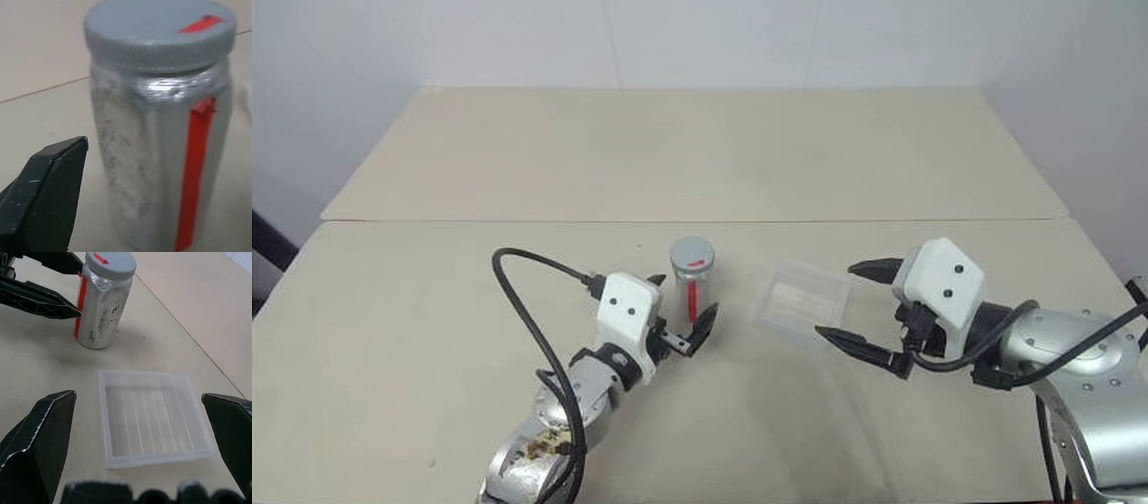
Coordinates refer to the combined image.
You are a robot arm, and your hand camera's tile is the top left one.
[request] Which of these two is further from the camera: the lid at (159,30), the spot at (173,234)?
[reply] spot at (173,234)
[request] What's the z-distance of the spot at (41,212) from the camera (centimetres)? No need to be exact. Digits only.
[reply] 7
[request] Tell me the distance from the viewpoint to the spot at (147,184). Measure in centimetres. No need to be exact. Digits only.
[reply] 12
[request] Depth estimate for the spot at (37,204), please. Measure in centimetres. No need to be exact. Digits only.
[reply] 7
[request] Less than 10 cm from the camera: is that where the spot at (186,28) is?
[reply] yep
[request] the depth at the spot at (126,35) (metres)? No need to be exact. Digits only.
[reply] 0.09
